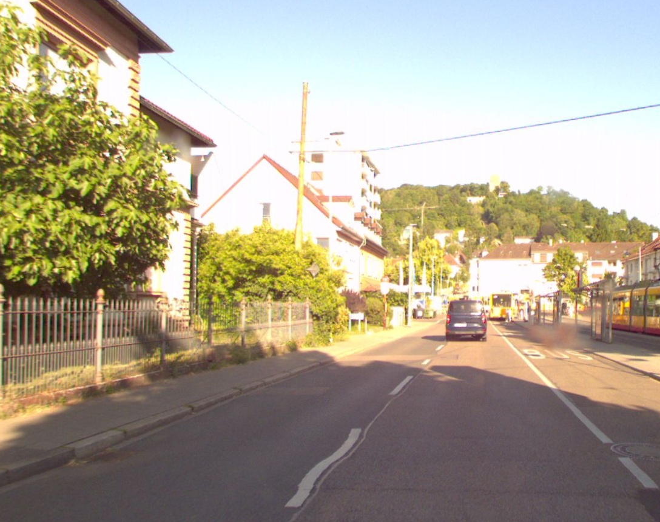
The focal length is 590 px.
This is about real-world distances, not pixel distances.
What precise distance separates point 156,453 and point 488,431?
3974mm

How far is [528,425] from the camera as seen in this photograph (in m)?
7.45

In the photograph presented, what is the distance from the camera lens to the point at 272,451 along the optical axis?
6736mm

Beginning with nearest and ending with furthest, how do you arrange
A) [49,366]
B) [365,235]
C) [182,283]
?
[49,366], [182,283], [365,235]

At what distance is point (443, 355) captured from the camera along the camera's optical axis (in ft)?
62.9

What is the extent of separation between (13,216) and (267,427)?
469 cm

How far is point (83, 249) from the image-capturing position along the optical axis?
32.6 feet

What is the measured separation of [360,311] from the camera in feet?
119

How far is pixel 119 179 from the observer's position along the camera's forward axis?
10284 mm

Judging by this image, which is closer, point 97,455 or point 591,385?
point 97,455

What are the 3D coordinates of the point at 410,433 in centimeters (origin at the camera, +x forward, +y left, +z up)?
(717, -103, -214)

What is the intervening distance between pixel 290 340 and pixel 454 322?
31.9 feet

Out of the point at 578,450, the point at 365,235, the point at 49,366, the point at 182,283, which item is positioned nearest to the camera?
the point at 578,450

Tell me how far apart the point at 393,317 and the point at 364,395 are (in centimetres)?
3613

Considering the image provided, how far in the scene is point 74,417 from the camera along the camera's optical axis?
8.45m

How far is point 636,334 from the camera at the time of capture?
1318 inches

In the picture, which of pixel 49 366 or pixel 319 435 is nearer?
pixel 319 435

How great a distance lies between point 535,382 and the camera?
38.6ft

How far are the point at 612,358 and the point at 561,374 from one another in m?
5.03

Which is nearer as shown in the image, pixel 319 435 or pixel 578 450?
pixel 578 450

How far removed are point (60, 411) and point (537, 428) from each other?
21.8ft

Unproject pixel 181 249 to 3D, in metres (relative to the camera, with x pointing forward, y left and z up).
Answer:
(21.32, 4.92, 0.32)

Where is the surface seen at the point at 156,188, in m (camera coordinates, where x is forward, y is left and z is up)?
(10.80, 2.88, 1.19)
